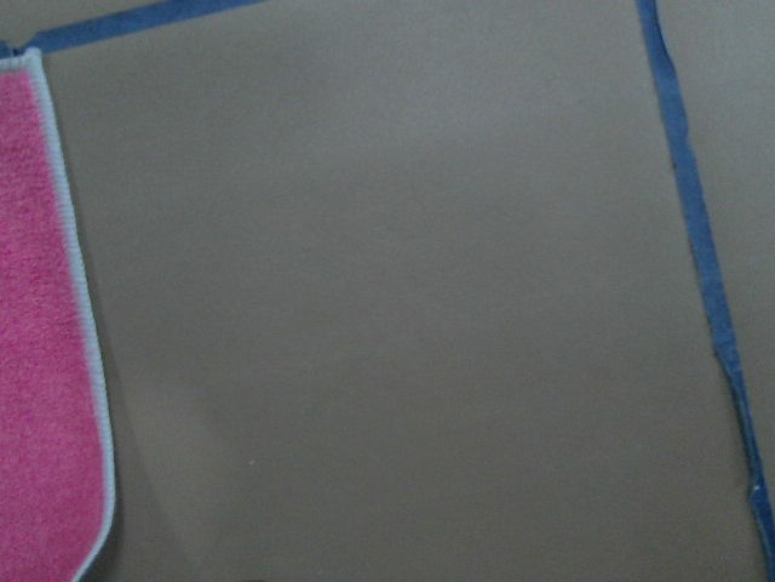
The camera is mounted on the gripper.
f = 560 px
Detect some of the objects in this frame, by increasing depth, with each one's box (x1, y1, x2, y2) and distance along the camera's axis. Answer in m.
- blue tape strip: [636, 0, 775, 582], 0.240 m
- pink cloth: [0, 68, 107, 582], 0.240 m

